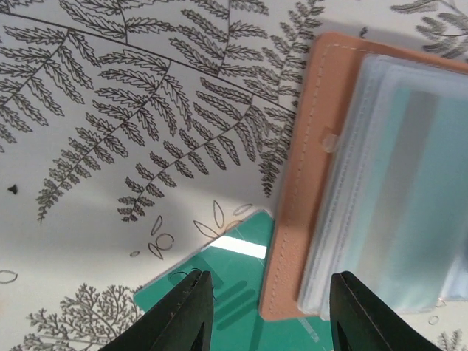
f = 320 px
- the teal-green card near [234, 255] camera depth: 4 inches
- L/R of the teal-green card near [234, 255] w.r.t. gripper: left
